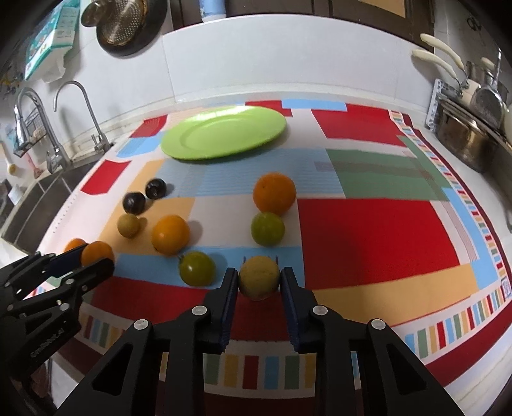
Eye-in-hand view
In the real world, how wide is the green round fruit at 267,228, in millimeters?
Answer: About 28 millimeters.
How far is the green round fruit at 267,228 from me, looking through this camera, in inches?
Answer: About 6.1 inches.
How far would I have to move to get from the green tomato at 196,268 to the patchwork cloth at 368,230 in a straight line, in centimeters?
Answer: About 15.7 centimeters.
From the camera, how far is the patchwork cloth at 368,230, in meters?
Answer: About 0.171 meters.
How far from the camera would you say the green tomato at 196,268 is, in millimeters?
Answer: About 135 millimeters.
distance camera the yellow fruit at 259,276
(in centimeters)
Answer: About 11.0 centimeters.
